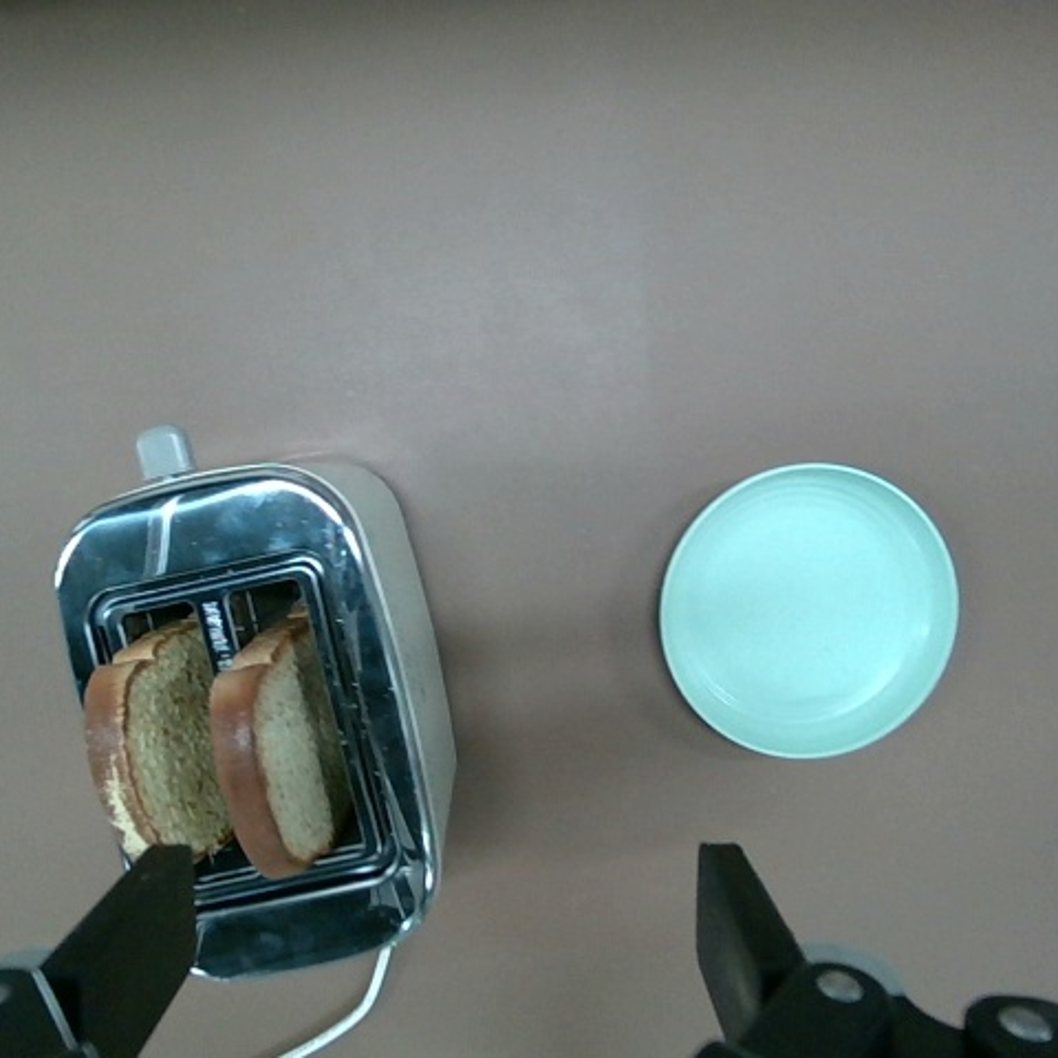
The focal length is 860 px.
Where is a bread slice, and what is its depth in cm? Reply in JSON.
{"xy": [278, 748], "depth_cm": 38.1}
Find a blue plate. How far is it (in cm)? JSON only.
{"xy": [812, 605], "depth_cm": 58.0}
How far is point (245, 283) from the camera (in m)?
0.562
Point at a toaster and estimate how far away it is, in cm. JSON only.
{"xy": [228, 549], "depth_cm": 39.5}
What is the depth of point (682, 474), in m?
0.577
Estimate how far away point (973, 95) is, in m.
0.551
